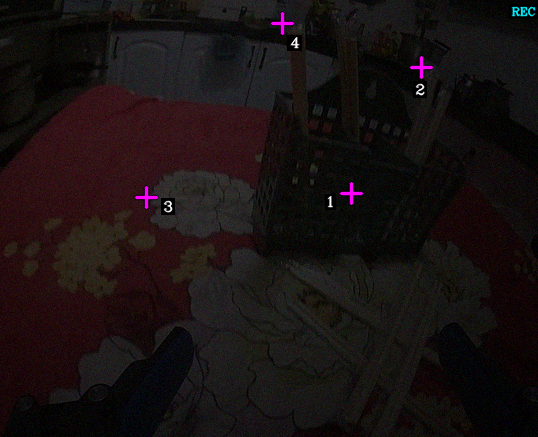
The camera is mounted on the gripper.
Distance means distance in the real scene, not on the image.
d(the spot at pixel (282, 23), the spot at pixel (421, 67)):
108.1 centimeters
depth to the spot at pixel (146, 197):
28.0 centimeters
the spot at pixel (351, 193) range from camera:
23.0 centimeters
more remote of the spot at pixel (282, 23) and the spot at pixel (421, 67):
The spot at pixel (282, 23)
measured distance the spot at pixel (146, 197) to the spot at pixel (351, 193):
19.1 centimeters
